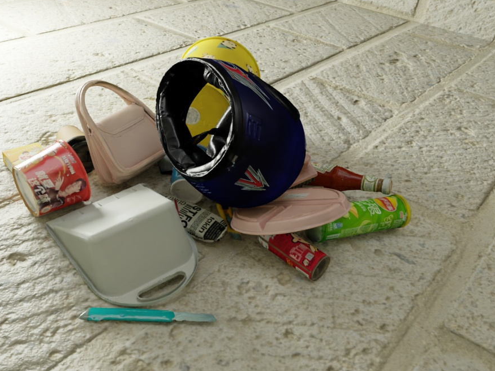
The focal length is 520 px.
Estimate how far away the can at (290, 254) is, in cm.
96.6
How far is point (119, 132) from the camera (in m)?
1.103
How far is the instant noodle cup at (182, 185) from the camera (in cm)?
111.9
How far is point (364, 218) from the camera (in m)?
1.016
